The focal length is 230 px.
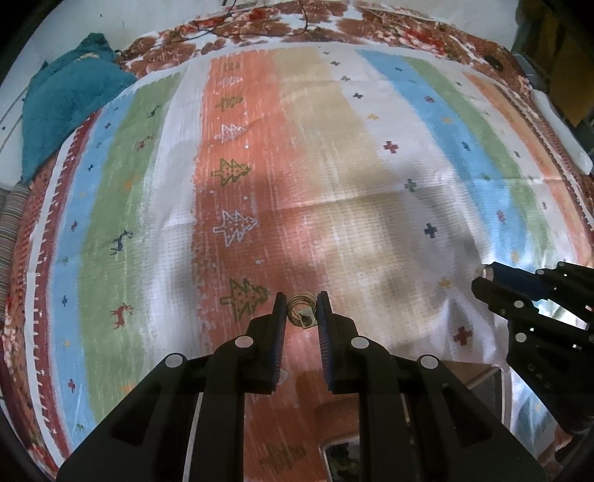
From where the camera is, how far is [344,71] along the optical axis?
316 mm

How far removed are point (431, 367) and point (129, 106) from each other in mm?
564

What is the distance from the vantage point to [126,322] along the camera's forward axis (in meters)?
0.170

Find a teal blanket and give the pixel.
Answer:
(67, 108)

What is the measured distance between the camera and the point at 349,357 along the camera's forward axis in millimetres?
74

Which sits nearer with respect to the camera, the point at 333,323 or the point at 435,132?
the point at 333,323

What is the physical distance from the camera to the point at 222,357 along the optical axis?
0.069 meters

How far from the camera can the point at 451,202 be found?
8.72 inches

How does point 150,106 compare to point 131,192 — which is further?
point 150,106

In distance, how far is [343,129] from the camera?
258 mm

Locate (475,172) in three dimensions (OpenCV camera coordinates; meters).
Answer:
(0.246, -0.102, 0.240)

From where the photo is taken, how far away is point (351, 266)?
200 mm

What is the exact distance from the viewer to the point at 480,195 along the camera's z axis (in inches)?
8.95

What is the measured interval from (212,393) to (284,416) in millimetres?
136

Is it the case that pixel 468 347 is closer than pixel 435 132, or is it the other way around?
pixel 468 347

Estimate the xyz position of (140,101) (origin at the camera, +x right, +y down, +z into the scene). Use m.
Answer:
(-0.319, -0.287, 0.302)

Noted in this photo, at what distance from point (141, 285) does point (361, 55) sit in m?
0.556

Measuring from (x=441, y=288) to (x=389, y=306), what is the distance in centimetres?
6.0

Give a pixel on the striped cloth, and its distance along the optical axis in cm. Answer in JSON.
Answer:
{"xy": [334, 167], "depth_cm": 23.7}
